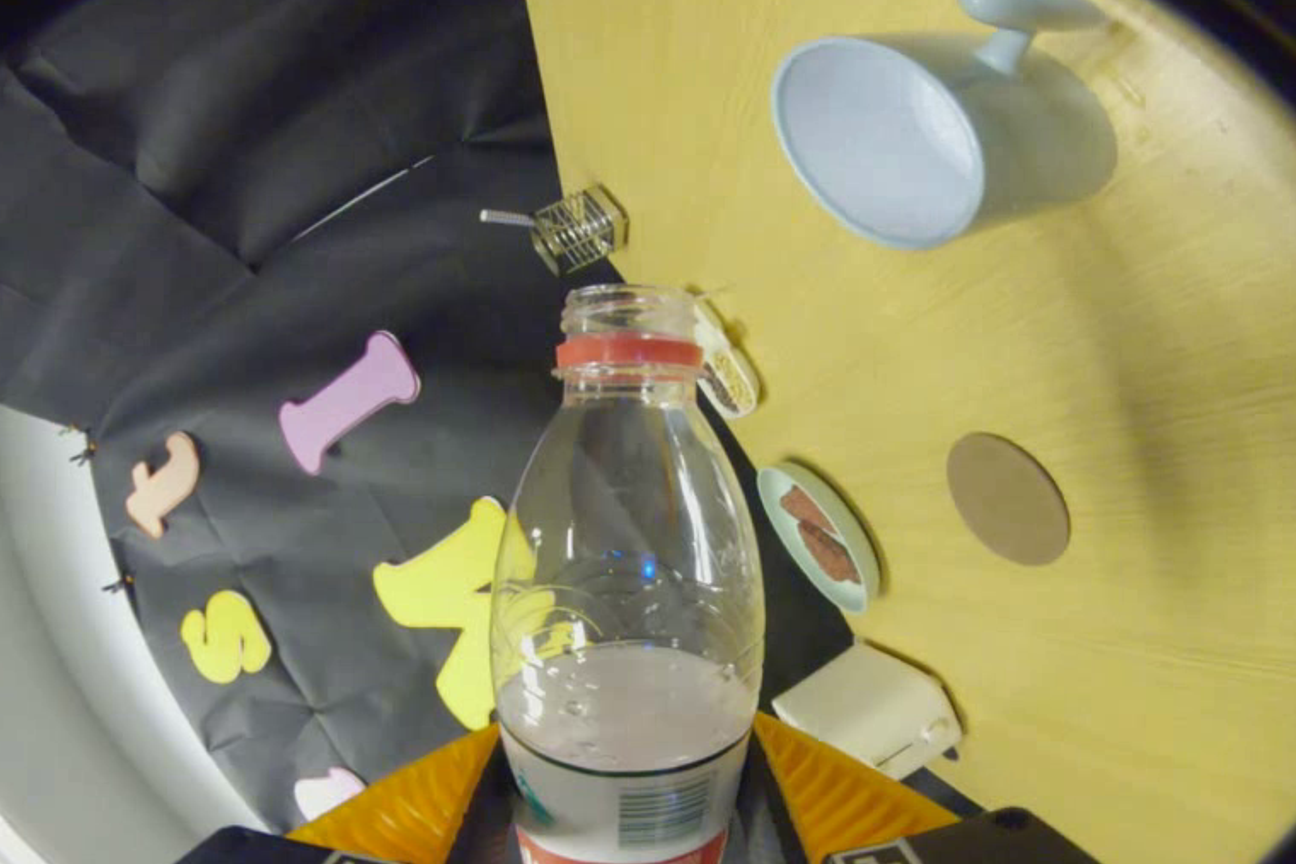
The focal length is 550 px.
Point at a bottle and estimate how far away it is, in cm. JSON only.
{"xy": [626, 564], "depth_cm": 10.0}
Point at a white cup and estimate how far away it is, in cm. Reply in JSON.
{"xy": [945, 135], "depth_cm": 9.4}
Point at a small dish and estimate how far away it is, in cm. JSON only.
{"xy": [785, 476], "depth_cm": 56.2}
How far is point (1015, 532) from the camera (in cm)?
28.3
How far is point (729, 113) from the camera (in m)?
0.273
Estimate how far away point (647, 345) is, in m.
0.104
